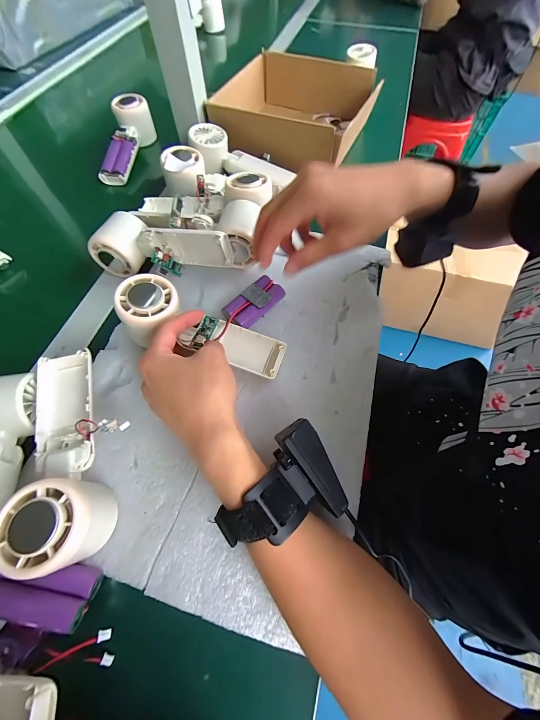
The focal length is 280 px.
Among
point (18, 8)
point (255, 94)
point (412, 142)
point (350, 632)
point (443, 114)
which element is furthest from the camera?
point (412, 142)

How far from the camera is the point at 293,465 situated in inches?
8.17

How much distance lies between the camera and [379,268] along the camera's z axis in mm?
355

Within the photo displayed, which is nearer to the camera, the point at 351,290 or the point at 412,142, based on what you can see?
the point at 351,290

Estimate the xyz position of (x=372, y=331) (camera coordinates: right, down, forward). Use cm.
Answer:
(11.0, -3.0, 30.5)

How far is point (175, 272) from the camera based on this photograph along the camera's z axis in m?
0.339

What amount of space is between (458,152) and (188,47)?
135.3 centimetres

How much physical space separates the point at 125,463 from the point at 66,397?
7.9 cm

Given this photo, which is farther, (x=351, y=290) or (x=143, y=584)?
(x=351, y=290)

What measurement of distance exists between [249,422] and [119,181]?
0.437 meters

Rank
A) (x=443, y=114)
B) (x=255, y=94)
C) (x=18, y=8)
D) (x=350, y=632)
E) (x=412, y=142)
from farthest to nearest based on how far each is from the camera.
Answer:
(x=412, y=142) > (x=443, y=114) > (x=18, y=8) > (x=255, y=94) > (x=350, y=632)

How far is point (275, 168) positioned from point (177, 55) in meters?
0.172

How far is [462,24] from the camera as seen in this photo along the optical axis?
89.2cm

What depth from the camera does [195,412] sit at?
0.190 meters

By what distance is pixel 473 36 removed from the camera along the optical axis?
0.900 m

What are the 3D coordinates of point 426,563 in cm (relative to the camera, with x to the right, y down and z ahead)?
(18.6, 24.3, 33.9)

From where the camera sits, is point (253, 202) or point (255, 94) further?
point (255, 94)

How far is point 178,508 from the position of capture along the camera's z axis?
23.2 cm

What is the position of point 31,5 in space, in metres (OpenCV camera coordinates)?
(-0.531, -0.787, 0.632)

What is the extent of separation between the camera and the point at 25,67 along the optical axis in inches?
25.05

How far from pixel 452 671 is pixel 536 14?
151.2cm

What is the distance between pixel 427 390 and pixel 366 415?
0.176 m

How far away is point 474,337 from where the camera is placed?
1089mm
